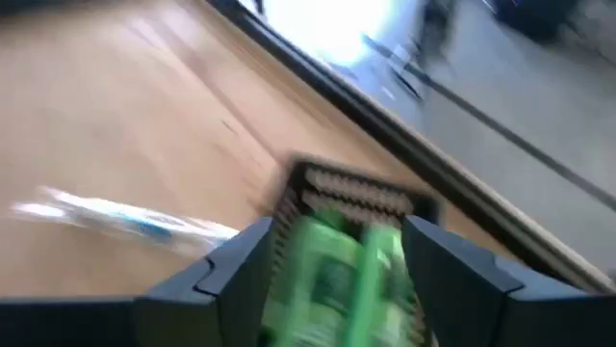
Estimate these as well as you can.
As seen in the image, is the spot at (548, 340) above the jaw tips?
no
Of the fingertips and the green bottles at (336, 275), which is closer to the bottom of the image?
the green bottles at (336, 275)
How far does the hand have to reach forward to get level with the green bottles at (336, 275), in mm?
53
